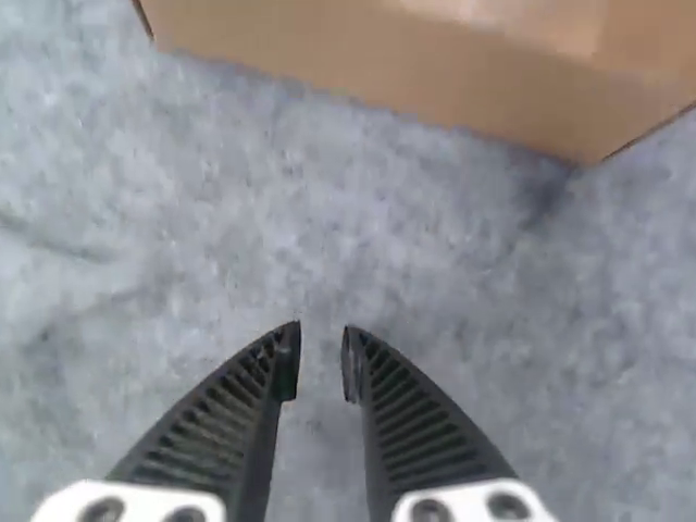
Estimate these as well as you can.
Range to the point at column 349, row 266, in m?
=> approx. 0.150 meters
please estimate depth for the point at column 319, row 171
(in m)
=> approx. 0.155 meters
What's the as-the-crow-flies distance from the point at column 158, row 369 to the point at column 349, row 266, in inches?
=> approx. 2.4 inches
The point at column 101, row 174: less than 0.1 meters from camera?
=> nope
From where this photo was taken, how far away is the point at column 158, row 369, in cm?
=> approx. 13.8 centimeters
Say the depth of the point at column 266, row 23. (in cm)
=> approx. 13.5 centimeters
